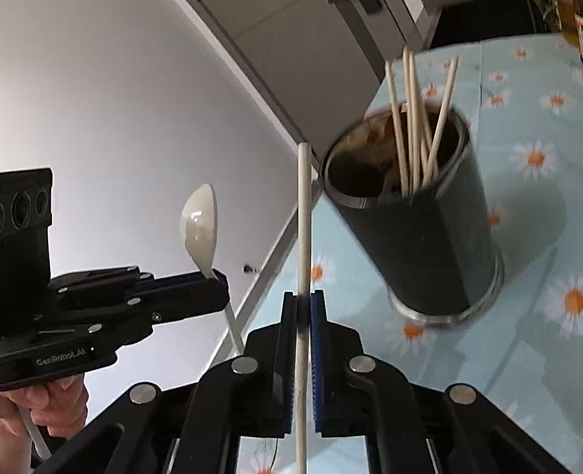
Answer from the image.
Depth of the point at 167,29 from the viewer?
[A] 126.5 cm [B] 237.4 cm
[A] 126.5 cm

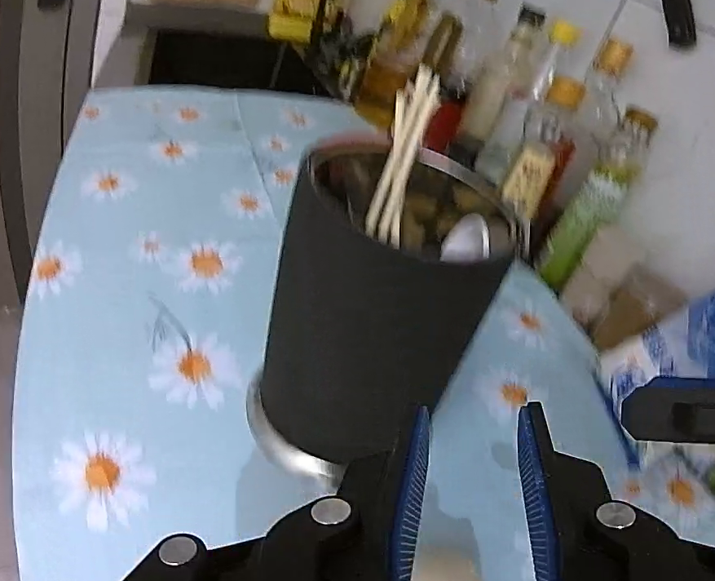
Depth of the point at 261,274 from the viewer?
[A] 78.0 cm [B] 40.8 cm
[B] 40.8 cm

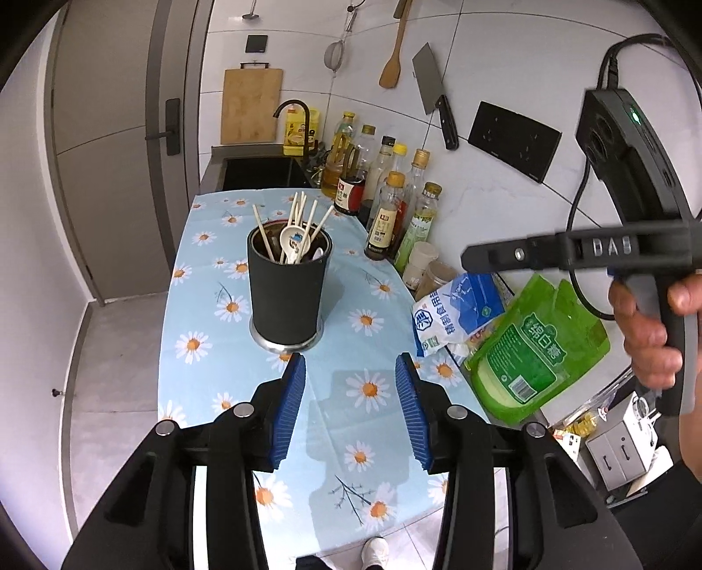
Depth of the point at 248,423 from the viewer?
[A] 14.4 cm [B] 29.1 cm [C] 7.1 cm [D] 58.8 cm
[C] 7.1 cm

